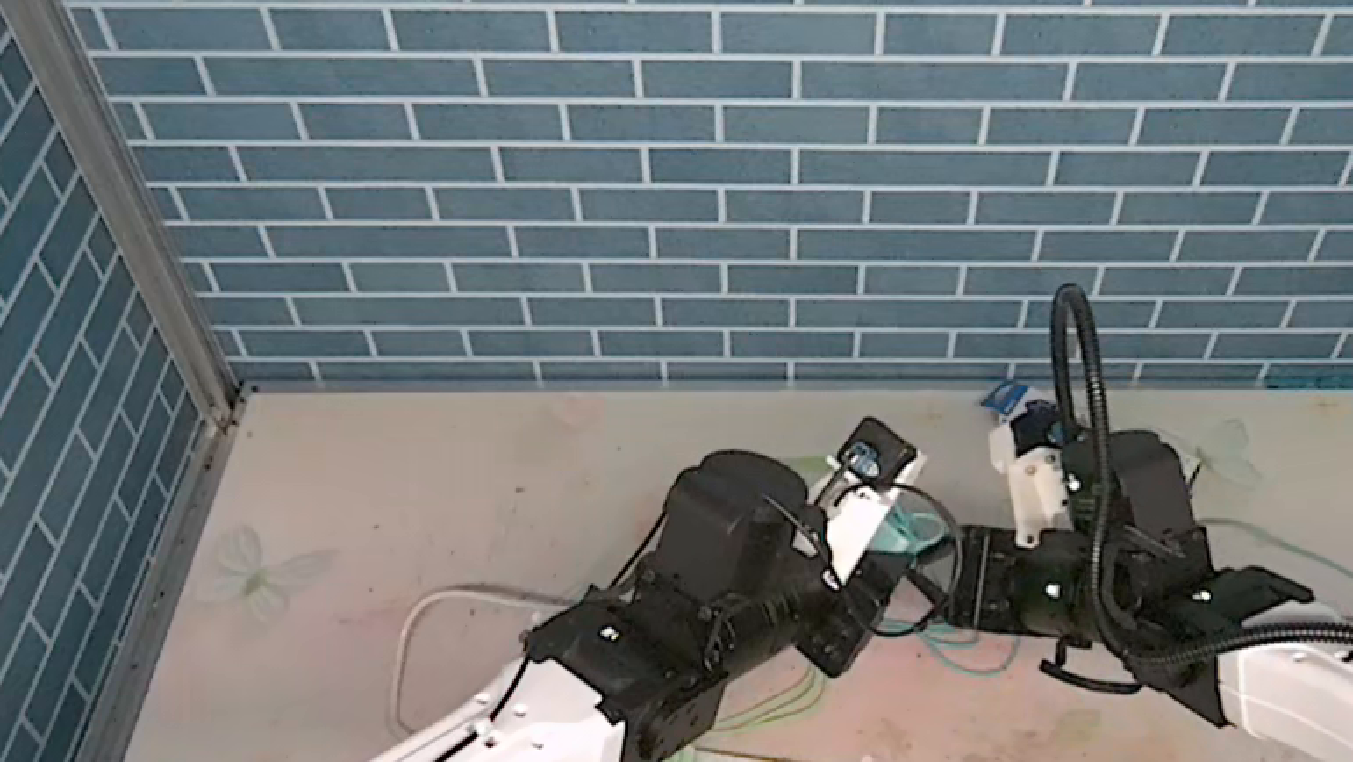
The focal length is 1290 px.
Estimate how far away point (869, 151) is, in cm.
107.6
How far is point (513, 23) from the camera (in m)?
0.991
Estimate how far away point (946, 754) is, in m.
0.992
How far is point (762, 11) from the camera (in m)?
0.984
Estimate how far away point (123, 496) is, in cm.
111.4
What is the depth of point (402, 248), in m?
1.150
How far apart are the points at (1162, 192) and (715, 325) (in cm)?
42.0
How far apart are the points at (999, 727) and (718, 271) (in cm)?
48.1
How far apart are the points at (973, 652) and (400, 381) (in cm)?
63.0
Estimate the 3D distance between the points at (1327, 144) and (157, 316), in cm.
103.9
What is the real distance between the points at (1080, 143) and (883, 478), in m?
0.501
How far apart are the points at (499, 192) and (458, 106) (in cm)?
8.5
